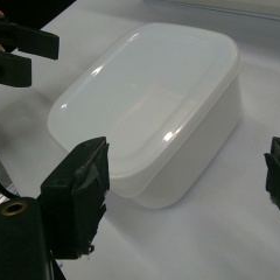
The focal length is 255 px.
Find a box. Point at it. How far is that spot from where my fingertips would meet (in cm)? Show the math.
Where the fingertips would meet: at (186, 154), depth ≈ 11.2 cm
Box: at (153, 111), depth ≈ 15.5 cm
Ahead = object depth − fingertip depth = 15.5 − 11.2 = 4.3 cm
Right of the fingertips ≈ -1.7 cm
Down from the fingertips ≈ -2.4 cm
Distance = √(ahead² + right² + down²) = √(4.3² + (-1.7)² + (-2.4)²) = 5.2 cm
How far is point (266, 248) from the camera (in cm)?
15.1
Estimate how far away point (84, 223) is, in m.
0.074
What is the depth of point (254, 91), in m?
0.217
